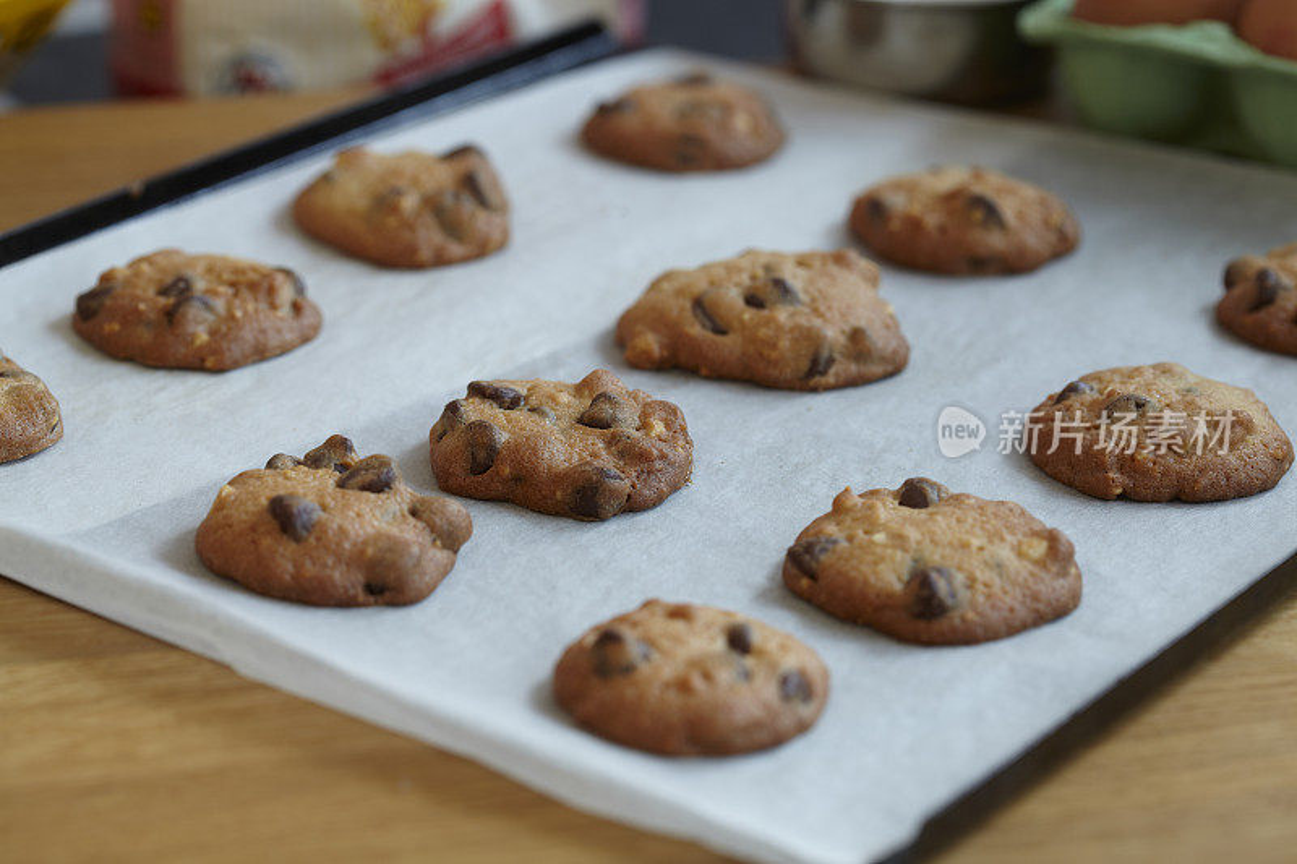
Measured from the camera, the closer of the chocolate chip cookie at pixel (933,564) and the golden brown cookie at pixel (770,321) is the chocolate chip cookie.
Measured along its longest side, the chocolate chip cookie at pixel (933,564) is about 6.3 centimetres.
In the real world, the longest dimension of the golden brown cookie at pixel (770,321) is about 7.2 centimetres.
